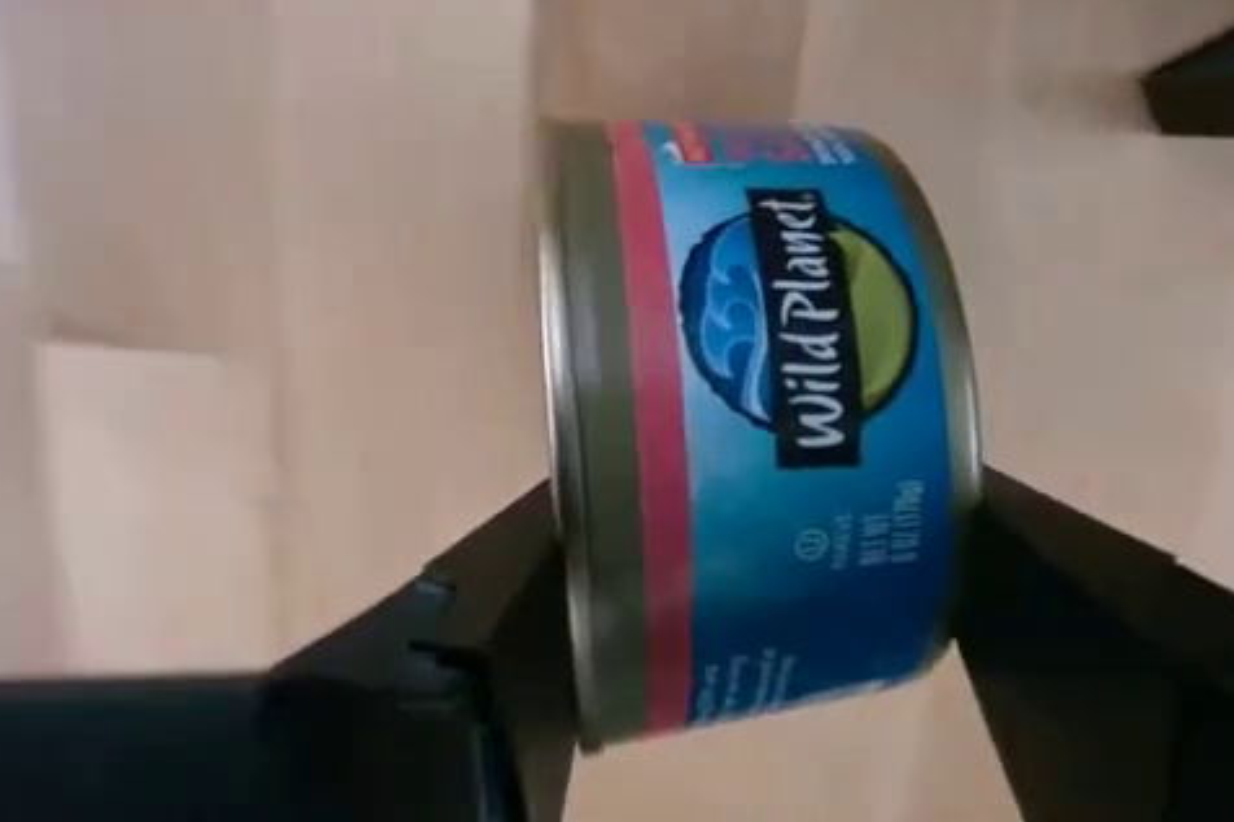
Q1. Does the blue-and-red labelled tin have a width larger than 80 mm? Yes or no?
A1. No.

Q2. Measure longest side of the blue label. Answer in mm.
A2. 64 mm.

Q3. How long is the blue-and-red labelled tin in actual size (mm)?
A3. 64 mm.

